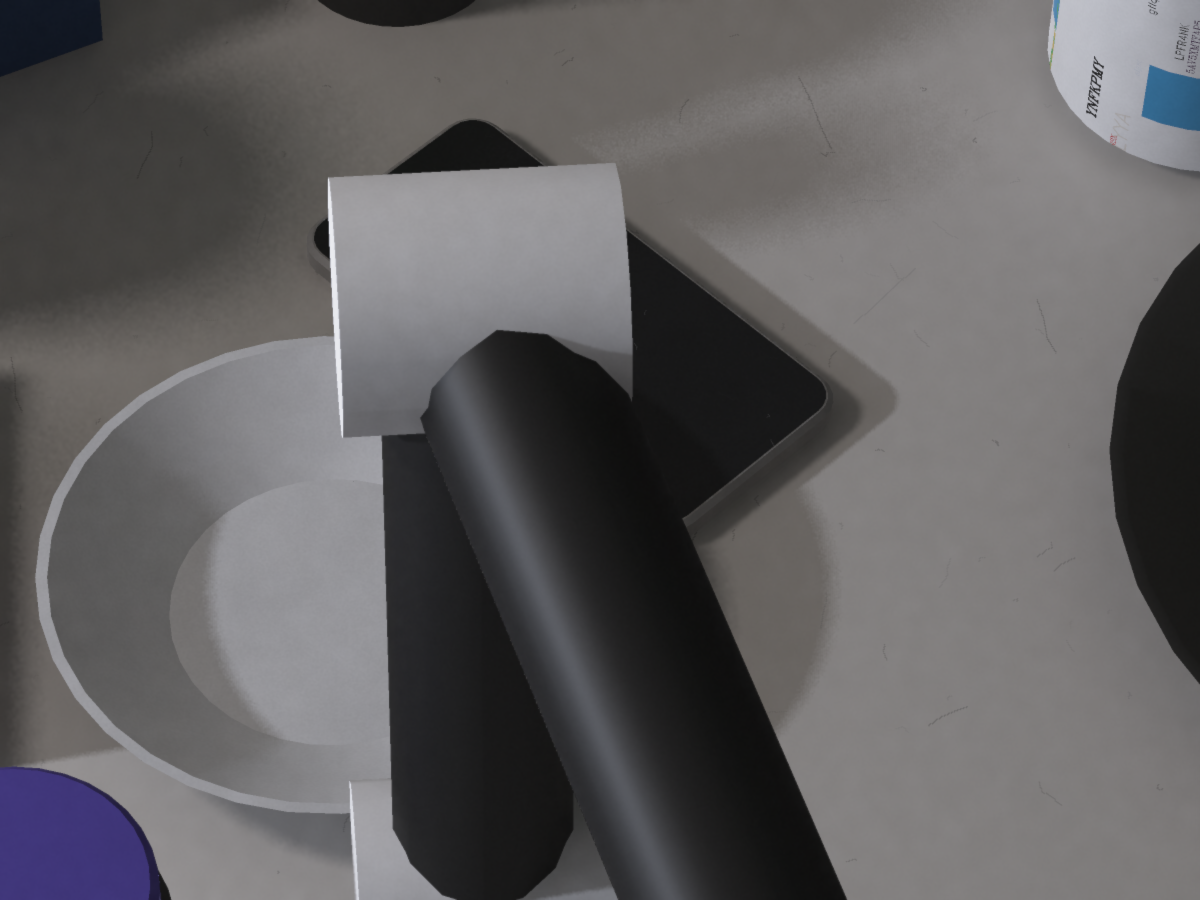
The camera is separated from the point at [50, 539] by 132 centimeters.
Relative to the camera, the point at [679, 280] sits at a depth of 140 centimeters.
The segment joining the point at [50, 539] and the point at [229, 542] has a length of 5 centimeters.
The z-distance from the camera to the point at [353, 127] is 144 centimeters.
